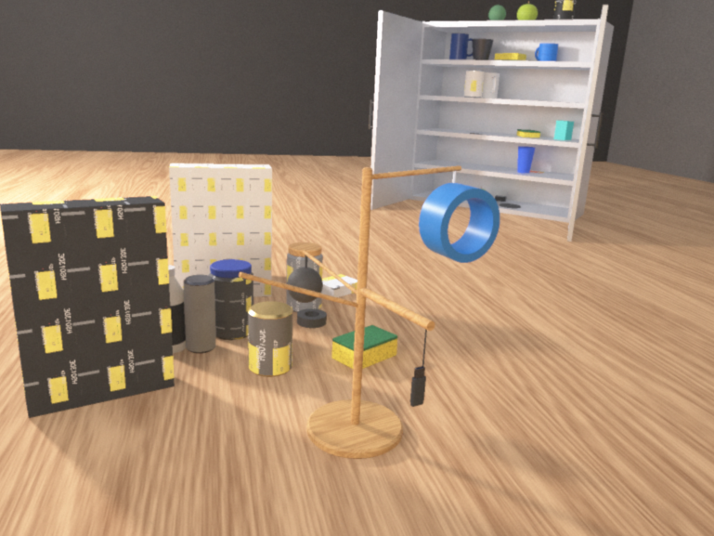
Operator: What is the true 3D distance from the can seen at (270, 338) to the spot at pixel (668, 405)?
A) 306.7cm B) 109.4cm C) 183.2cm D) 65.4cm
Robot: D
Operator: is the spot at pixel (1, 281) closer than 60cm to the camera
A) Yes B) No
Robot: B
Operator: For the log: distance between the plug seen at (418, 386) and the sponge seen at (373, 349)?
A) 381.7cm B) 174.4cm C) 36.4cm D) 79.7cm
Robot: C
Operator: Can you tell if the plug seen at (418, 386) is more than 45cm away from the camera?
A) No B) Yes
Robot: B
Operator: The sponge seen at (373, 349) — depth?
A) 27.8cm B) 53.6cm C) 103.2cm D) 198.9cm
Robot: C
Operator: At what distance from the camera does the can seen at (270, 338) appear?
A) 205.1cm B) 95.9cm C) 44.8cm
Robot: B
